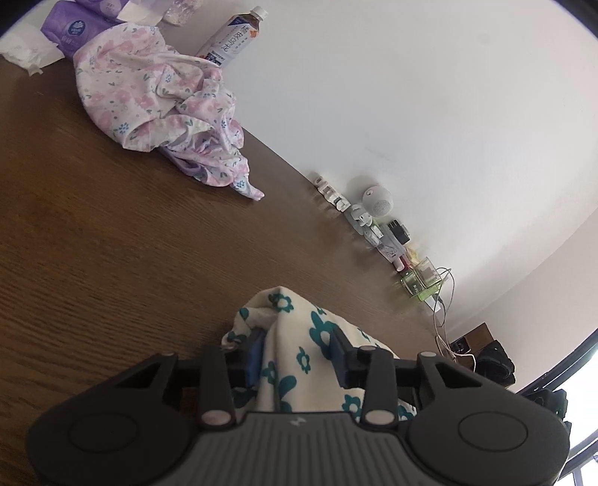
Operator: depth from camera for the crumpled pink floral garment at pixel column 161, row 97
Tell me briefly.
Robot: 21.7 centimetres.
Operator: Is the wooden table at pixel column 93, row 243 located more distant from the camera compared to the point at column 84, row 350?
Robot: yep
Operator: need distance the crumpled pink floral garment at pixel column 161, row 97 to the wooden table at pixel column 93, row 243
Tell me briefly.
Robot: Roughly 18.1 centimetres in a straight line.
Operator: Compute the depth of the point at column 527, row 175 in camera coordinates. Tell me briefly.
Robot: 76.1 centimetres.
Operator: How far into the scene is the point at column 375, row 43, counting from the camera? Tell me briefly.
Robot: 43.4 centimetres, roughly.
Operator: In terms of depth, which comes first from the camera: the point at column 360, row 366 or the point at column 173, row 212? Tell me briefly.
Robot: Should be the point at column 360, row 366.
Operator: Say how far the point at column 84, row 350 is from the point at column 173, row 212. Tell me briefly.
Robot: Around 13.9 centimetres.
